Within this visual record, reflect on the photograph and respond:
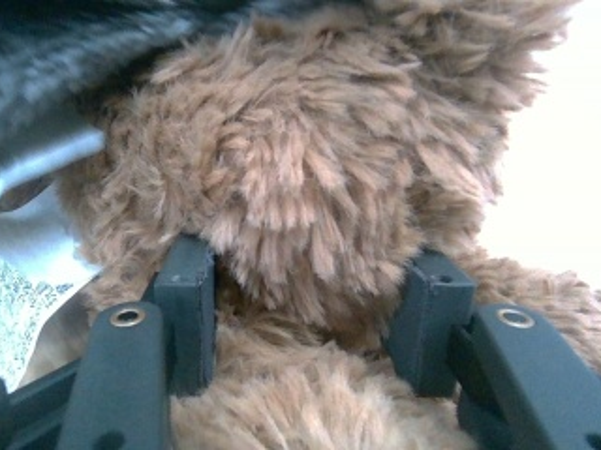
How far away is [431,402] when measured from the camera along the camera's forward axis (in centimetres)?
8.0

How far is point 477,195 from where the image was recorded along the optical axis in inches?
3.40

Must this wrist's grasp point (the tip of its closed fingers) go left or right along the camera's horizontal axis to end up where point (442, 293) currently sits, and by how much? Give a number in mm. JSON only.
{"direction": "right", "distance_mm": 28}

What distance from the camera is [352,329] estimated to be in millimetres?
89

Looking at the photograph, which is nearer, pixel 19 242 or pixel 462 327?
pixel 462 327

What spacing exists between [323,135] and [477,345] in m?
0.046

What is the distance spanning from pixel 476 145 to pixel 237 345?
2.50 inches

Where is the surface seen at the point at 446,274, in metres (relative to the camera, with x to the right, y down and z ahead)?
(0.027, 0.009, 0.078)

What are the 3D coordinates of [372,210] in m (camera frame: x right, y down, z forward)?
(0.014, -0.003, 0.080)

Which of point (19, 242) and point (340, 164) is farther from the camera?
point (19, 242)

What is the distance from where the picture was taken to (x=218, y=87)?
81mm

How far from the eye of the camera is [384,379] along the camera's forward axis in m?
0.081

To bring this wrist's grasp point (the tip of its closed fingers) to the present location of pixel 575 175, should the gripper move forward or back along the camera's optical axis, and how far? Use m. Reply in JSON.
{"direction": "forward", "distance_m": 0.147}

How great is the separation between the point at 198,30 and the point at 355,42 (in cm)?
3.3

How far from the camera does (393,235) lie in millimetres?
84

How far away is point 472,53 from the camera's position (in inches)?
3.27

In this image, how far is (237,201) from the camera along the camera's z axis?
0.081 meters

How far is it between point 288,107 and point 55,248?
7.1 cm

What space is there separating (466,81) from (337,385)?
0.213ft

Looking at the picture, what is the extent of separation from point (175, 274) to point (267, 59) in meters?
0.047

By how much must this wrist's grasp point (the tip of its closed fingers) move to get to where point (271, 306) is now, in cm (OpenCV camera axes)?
(-0.4, 1.1, -2.8)

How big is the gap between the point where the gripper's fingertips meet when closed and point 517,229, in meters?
0.160

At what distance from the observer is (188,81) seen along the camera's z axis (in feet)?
0.273

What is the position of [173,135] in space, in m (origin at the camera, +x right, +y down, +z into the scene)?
(-0.026, -0.018, 0.082)
